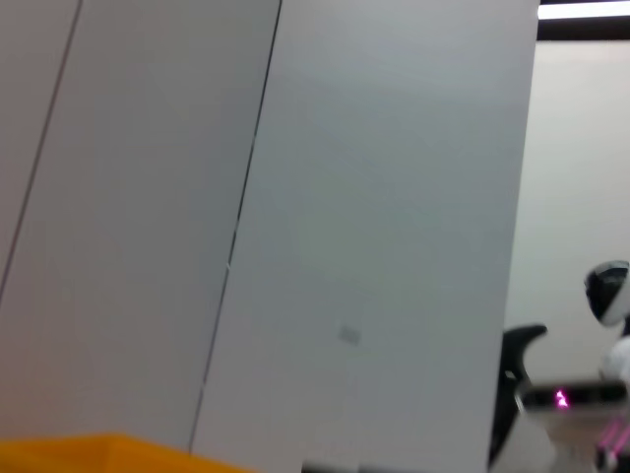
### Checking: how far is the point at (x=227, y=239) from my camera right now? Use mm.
890 mm

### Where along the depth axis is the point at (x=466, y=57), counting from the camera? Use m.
0.894 m

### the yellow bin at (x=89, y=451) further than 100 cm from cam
no

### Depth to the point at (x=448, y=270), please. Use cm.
84.1 cm

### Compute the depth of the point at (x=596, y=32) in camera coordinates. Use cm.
341.5 cm

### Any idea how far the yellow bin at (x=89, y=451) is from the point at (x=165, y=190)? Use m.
0.302 m

